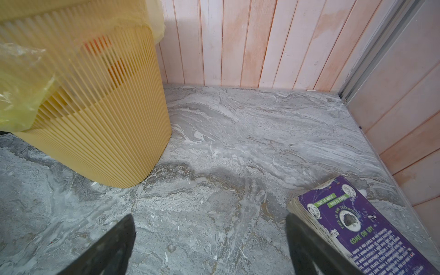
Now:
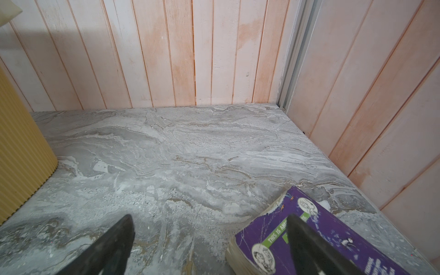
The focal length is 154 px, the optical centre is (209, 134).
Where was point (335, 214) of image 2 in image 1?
[369, 199]
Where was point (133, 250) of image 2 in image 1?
[231, 190]
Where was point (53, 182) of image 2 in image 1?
[173, 141]
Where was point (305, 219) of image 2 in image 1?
[345, 198]
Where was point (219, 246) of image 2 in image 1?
[282, 199]
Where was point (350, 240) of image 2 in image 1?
[374, 216]
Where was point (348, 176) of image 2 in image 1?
[393, 175]
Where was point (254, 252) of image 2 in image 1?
[308, 207]
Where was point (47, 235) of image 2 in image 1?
[183, 172]
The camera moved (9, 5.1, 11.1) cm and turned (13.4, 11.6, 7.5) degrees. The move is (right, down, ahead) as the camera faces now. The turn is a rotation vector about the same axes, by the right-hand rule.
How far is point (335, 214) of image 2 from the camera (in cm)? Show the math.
Match in image 1: (369, 199)
Lens distortion: small, but non-square pixels can throw off triangulation
Depth ≈ 20.8 cm
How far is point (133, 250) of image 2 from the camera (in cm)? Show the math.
Match in image 1: (231, 190)
Lens distortion: small, but non-square pixels can throw off triangulation
Depth ≈ 17.5 cm
